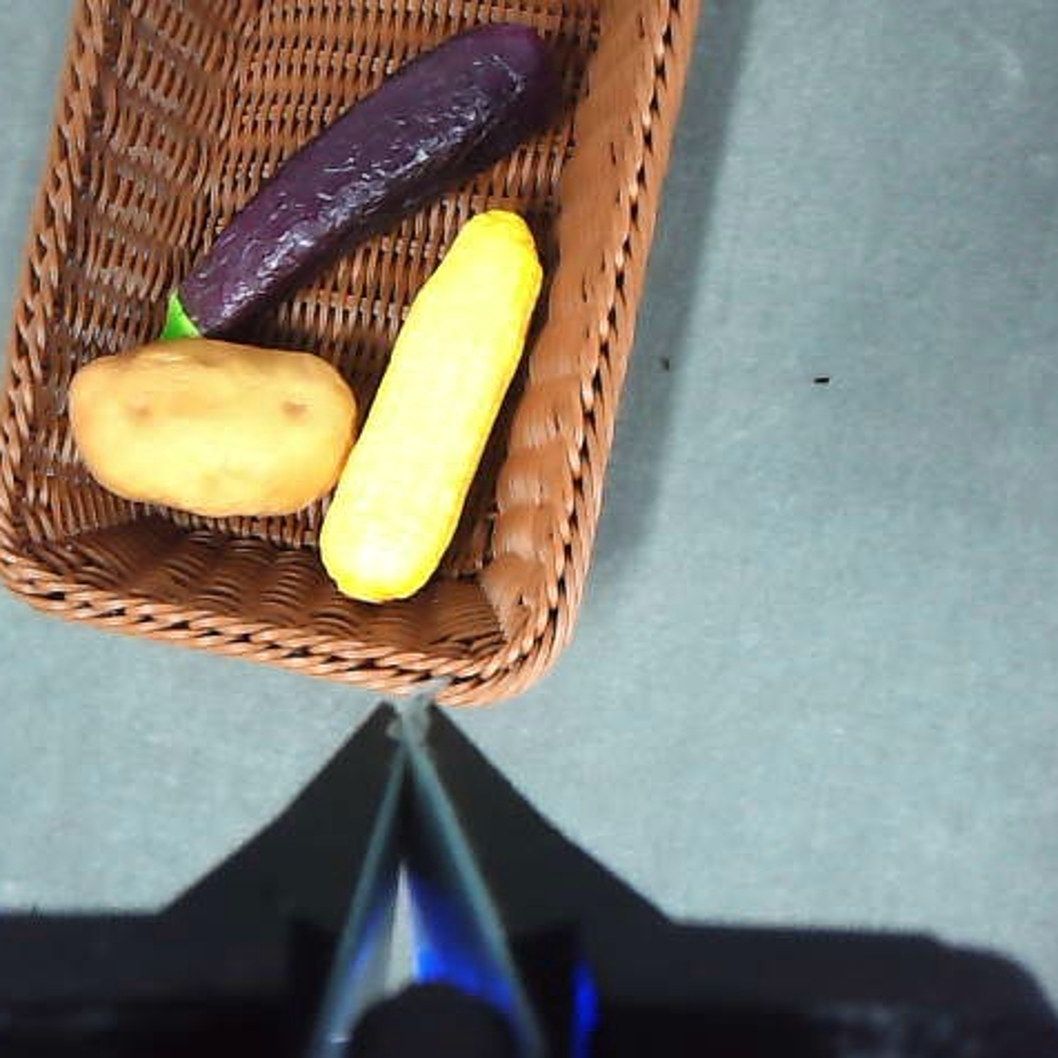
the eggplant width across: 37 mm.
the corn width across: 38 mm.
the potato width across: 55 mm.
the eggplant longest dimension: 147 mm.
larger_object the potato vs the corn: The corn.
farther from camera (the basket vs the potato): The basket.
